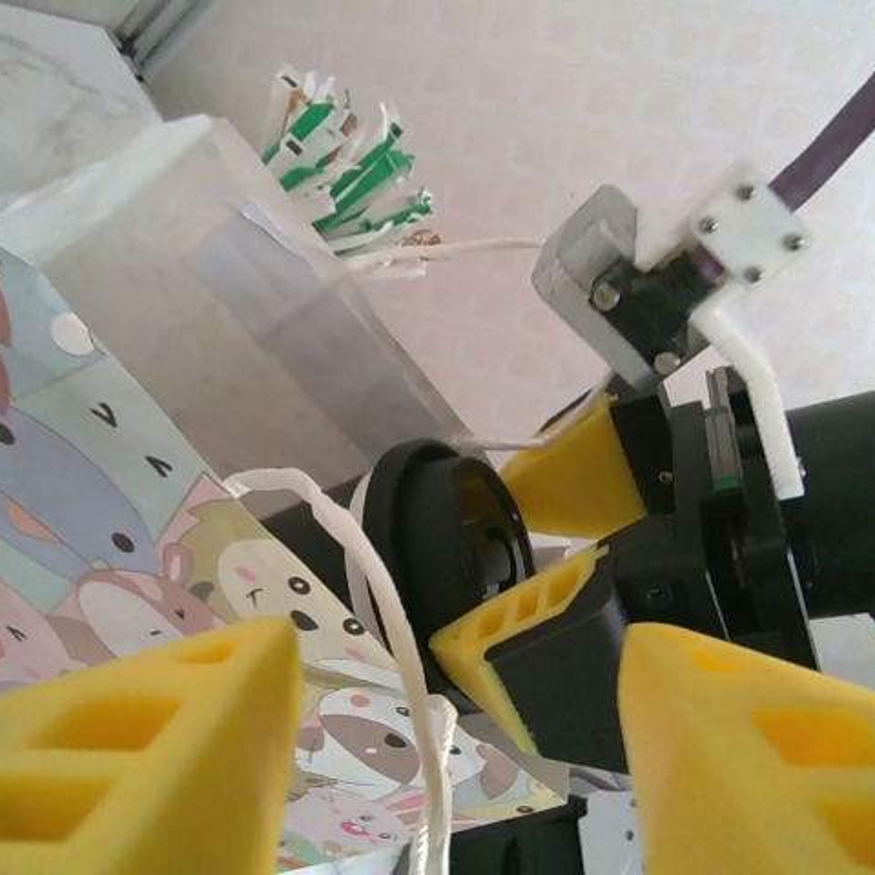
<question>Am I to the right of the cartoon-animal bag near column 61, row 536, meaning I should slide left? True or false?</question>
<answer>true</answer>
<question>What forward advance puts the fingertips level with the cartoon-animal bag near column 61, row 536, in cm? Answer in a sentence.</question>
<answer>Depth-wise, along the approach, the cartoon-animal bag near column 61, row 536 lies in front of the fingers by 7.9 centimeters.</answer>
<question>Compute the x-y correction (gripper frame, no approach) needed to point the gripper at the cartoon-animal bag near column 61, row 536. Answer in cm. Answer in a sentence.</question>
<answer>In the gripper's own frame, pointing the fingers straight at the cartoon-animal bag near column 61, row 536 calls for a shift of 10.7 centimeters left and 4.3 centimeters down.</answer>
